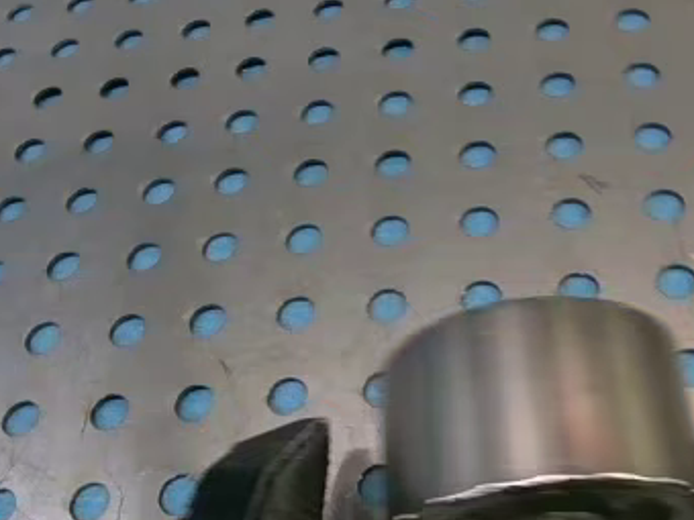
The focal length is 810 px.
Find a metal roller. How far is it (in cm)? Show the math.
Position in the image: (539, 433)
Opposite edges: (385, 452), (693, 423)
Size in the image = √((693 - 385)² + (452 - 423)²) = 309 px
Physical size ≈ 3.6 cm
Distance from the camera = focal length × physical size / size in the image = 810 × 3.6 / 309 = 9.4 cm
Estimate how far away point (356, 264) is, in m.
0.138
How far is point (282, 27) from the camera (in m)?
0.174
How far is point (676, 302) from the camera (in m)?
0.126
